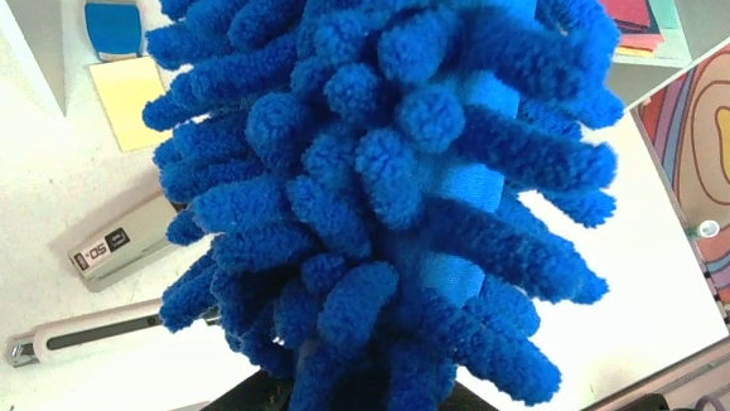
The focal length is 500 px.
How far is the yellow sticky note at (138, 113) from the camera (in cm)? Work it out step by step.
Physical size ≈ 7.6 cm
Endpoints: (121, 61), (149, 146)
Size in the image = √((149 − 121)² + (146 − 61)²) = 89 px
Depth = focal length × physical size ÷ size in the image = 500 × 7.6 ÷ 89 = 42.7 cm
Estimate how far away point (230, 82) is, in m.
0.089
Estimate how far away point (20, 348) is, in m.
0.353
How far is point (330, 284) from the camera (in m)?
0.083
